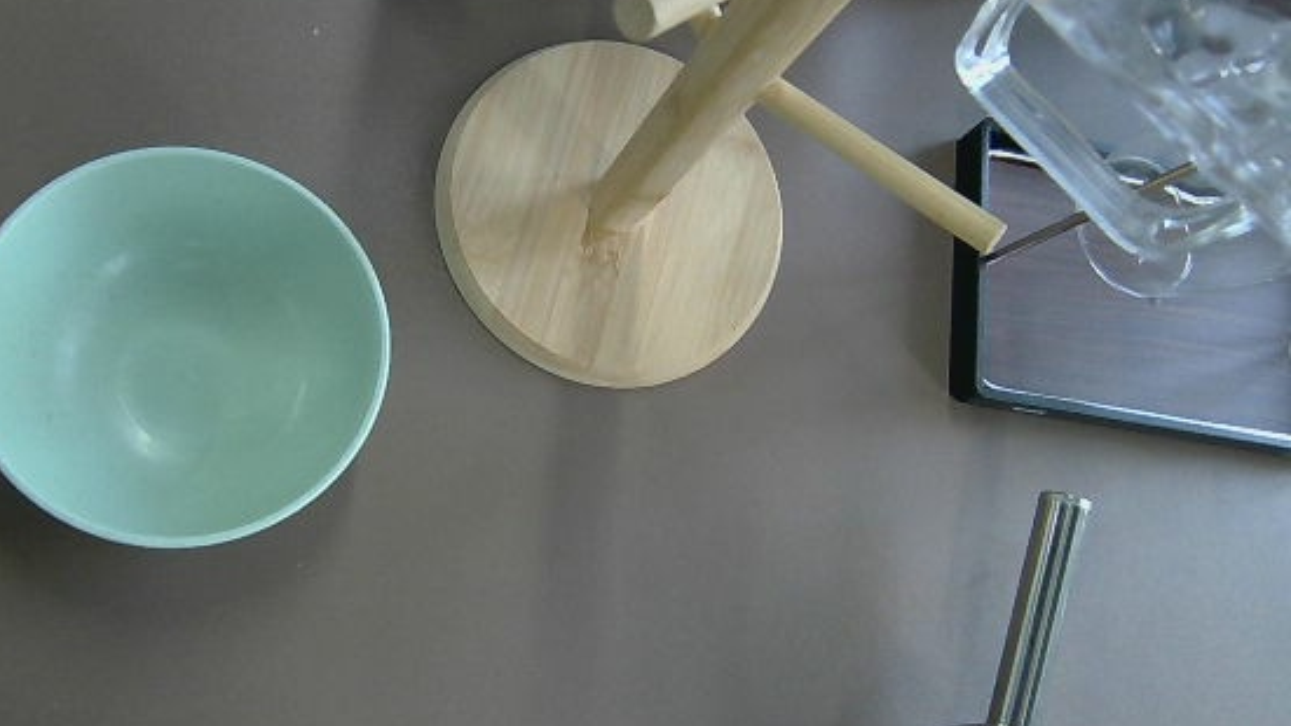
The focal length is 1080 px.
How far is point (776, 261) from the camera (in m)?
0.463
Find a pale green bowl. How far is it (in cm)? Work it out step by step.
Pixel: (174, 326)
Endpoints: (173, 148), (173, 546)
Apparent span = 546 - 148 = 398 px
True span ≈ 13.2 cm
Distance from the camera = focal length * true span / apparent span = 1080 * 13.2 / 398 = 35.8 cm
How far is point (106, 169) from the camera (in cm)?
35.7
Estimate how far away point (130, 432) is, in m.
0.386
